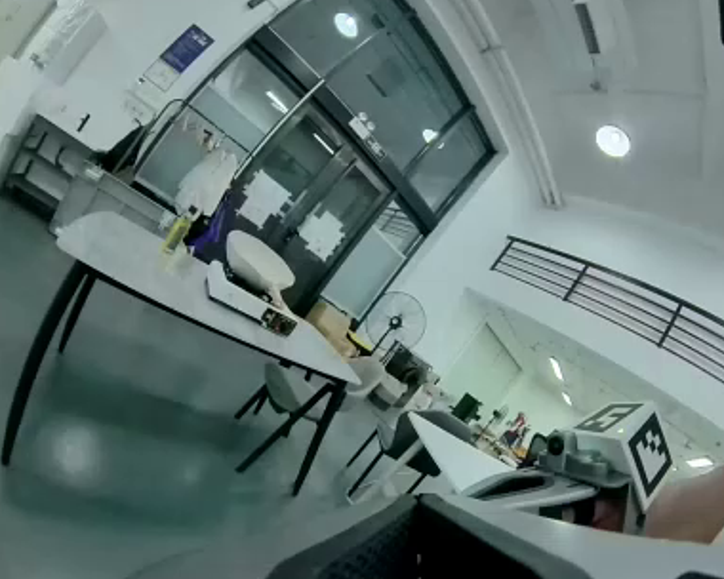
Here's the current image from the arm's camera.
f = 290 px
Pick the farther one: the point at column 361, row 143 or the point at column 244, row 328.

The point at column 361, row 143, it's more distant.

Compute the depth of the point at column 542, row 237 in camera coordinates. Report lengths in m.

That's 4.43 meters.

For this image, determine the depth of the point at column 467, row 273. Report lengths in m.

It's 4.71 meters away.

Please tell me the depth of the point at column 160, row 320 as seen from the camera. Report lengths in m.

Its depth is about 2.11 meters.

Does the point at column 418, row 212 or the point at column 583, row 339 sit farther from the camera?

I think the point at column 418, row 212.

